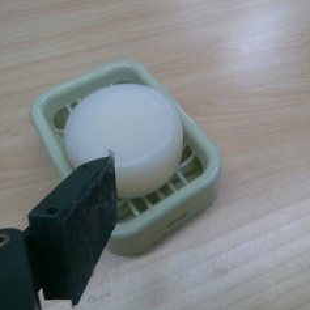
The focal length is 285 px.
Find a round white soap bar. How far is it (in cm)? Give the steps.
Location: (124, 138)
Edges: (78, 104), (177, 170)
Apparent size = √((177 - 78)² + (170 - 104)²) = 119 px
True size ≈ 6.7 cm
Depth = focal length × true size / apparent size = 285 × 6.7 / 119 = 16.0 cm
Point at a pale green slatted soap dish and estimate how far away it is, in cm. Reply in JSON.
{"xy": [205, 177], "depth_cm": 16.1}
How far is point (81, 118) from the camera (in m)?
0.155
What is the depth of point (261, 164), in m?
0.204
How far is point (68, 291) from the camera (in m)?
0.068
